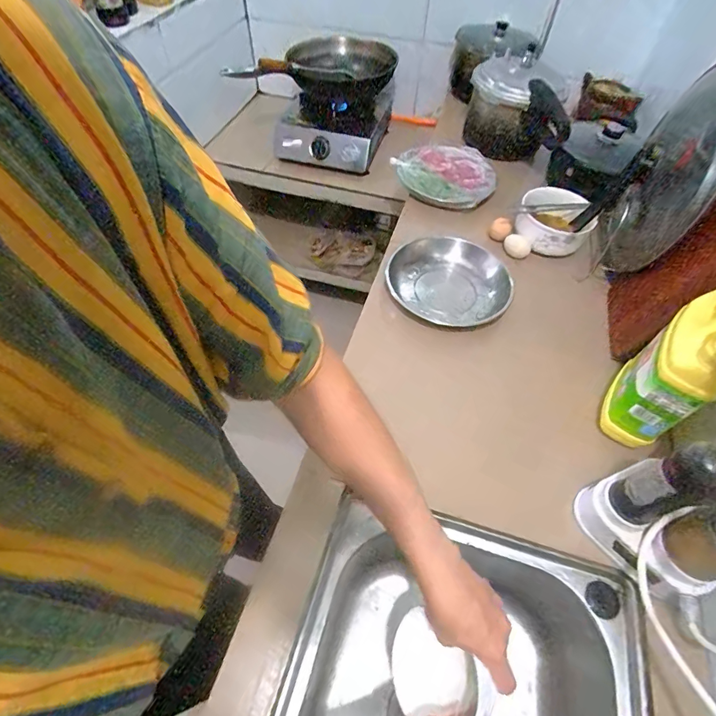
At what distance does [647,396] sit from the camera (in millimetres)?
504

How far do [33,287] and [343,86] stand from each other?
1.380 m

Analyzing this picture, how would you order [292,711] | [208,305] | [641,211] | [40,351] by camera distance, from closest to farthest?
[40,351], [208,305], [292,711], [641,211]

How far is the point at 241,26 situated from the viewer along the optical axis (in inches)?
55.38

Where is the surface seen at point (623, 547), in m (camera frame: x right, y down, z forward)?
(0.309, 0.220, 0.477)

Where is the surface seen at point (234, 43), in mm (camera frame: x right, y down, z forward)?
(-441, -1118, 1459)

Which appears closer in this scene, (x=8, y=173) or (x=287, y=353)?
(x=8, y=173)

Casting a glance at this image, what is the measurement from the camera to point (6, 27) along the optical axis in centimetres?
16.4

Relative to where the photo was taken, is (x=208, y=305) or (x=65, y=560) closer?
(x=65, y=560)

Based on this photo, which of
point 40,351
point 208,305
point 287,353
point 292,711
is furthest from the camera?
point 292,711

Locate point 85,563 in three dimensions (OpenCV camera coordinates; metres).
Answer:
(-0.146, 0.110, 0.220)

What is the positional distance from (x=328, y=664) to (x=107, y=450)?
51.3 cm

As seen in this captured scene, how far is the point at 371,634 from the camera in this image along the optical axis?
0.622 meters

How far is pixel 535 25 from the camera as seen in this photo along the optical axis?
1219 mm

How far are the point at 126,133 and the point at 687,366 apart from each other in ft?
1.843

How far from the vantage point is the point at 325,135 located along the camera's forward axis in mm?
1253

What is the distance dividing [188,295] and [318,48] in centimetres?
145.2

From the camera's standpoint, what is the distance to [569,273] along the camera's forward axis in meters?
0.808

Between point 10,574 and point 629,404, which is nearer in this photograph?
point 10,574

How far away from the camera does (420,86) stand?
5.182 feet

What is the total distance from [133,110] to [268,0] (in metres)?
1.590

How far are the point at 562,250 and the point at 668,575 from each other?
57.1 centimetres

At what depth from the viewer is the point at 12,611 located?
0.185m
